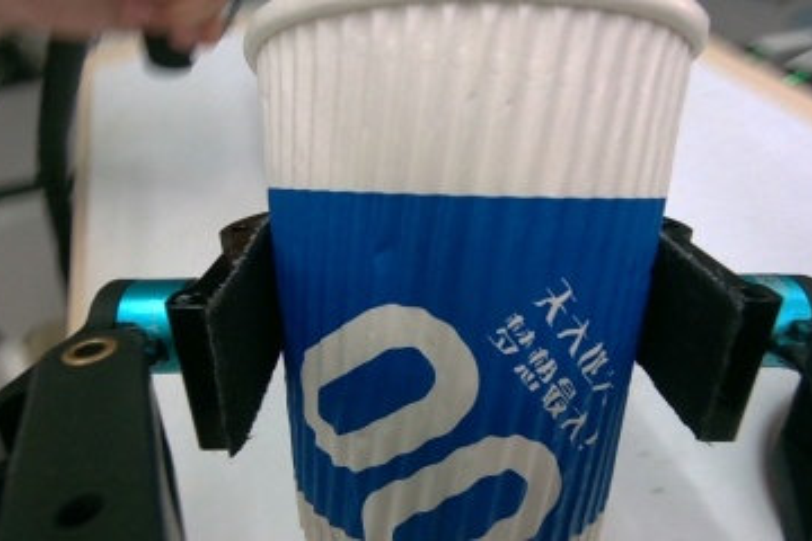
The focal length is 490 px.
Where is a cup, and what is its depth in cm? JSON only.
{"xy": [472, 118], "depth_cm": 6.0}
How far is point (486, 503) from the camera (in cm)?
7.5
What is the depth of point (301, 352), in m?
0.08
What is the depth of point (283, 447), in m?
0.22
